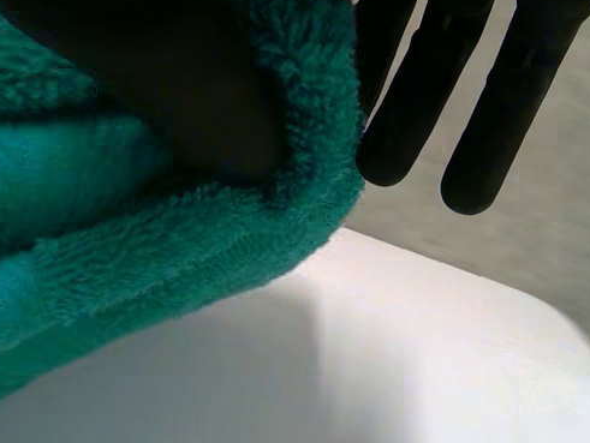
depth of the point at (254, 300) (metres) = 0.319
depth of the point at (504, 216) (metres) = 0.516
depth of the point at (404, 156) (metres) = 0.135
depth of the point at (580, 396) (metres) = 0.331
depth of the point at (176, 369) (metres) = 0.232
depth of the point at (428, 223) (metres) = 0.534
